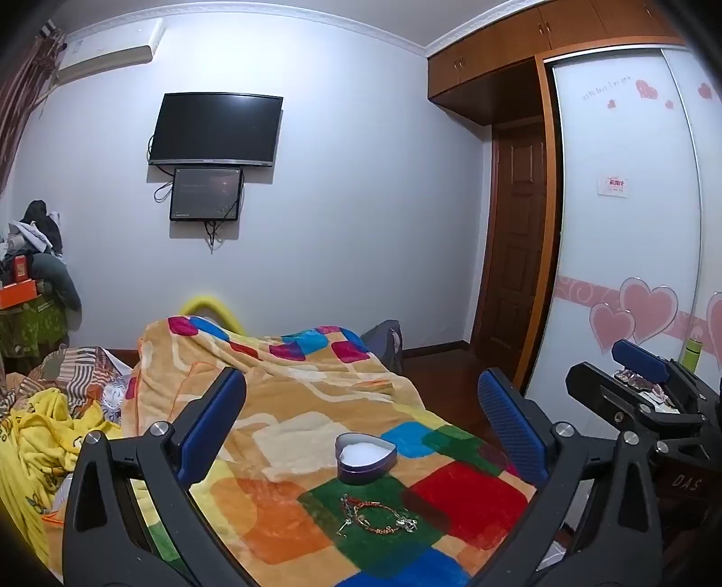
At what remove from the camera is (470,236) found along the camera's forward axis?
85.72 inches

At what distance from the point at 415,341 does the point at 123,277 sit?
2.107 meters

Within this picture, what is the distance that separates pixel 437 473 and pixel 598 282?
1.051 meters

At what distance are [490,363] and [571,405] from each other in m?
1.192

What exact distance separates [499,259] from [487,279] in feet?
0.688

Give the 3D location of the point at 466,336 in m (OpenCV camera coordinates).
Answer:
(0.953, 0.410, 2.375)

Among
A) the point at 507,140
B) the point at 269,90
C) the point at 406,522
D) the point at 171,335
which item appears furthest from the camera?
the point at 507,140

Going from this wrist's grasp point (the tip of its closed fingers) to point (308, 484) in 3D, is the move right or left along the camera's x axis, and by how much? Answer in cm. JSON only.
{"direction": "left", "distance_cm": 7.7}

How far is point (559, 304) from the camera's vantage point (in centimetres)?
102.9

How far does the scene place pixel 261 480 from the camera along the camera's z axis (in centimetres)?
30.9

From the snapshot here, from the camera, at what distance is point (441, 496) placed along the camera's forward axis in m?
0.307

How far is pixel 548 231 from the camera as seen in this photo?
102.0cm

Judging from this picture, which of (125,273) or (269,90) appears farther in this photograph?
(269,90)

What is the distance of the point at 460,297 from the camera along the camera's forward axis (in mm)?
2284

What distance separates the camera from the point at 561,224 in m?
0.999

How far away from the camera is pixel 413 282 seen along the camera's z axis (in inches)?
79.36

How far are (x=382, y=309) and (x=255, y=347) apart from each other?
1.177 metres

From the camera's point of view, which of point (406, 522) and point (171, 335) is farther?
point (171, 335)

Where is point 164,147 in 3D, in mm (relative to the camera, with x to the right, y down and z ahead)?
(-1054, -763, 1054)

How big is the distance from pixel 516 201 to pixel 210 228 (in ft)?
6.959

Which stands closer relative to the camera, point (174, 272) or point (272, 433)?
point (272, 433)

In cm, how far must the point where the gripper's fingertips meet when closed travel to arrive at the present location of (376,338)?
163.0

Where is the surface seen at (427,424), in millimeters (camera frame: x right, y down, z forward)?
(135, 272, 510)

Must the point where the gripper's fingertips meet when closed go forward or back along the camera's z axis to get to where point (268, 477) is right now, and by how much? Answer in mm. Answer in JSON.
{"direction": "forward", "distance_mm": 194}

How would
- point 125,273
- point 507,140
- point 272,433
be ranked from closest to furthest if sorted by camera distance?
point 272,433, point 125,273, point 507,140

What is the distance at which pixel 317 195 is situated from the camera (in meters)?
1.571

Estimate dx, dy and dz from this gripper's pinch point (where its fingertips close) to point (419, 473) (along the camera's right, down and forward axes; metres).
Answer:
(0.090, 0.247, 0.223)
